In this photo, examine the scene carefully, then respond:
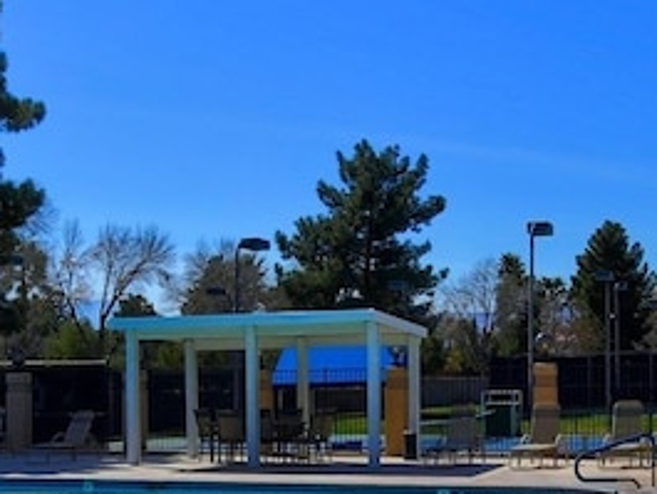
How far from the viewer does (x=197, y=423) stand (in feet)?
80.8

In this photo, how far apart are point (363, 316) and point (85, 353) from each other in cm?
2615

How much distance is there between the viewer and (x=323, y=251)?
49.2m

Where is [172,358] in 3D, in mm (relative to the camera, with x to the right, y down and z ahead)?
(-5397, 3841, 44064)

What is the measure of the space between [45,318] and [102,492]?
101 ft

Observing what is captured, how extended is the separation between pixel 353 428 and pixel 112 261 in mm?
20294

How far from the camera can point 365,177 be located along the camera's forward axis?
49.3 metres

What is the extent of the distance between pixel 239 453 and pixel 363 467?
411 centimetres

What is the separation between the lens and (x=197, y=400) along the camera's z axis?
85.9 ft

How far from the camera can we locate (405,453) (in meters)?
23.1

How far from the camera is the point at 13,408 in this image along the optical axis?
26043 millimetres

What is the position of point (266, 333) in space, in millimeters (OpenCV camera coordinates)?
(-1132, 1579, 23273)

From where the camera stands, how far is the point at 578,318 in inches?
2557

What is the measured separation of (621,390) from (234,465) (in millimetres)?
24501

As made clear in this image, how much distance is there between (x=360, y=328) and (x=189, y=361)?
158 inches

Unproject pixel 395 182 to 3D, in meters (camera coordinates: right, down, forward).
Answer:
(2.63, -2.54, 49.76)

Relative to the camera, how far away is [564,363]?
4573cm

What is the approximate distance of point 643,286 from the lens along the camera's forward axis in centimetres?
6523

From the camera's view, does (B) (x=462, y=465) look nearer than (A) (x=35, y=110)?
Yes

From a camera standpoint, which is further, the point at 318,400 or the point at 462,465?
the point at 318,400
